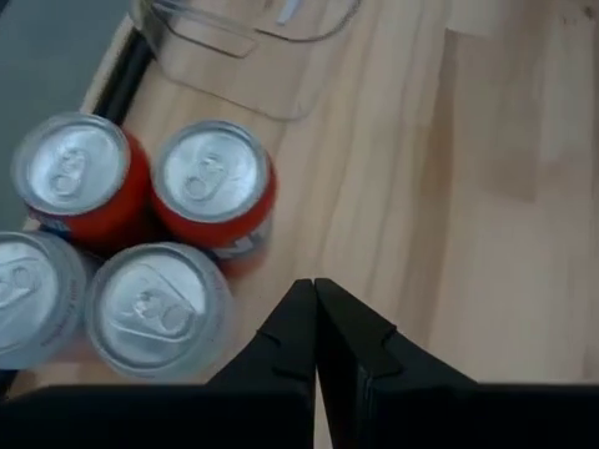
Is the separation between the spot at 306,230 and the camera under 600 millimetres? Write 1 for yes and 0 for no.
1
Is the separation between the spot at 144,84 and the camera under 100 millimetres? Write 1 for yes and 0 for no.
0
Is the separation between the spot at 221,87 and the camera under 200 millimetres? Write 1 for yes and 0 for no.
0
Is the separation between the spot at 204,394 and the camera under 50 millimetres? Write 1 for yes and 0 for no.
1
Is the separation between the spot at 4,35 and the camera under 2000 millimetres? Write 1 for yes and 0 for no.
1
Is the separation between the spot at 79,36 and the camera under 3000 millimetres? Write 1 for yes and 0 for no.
1
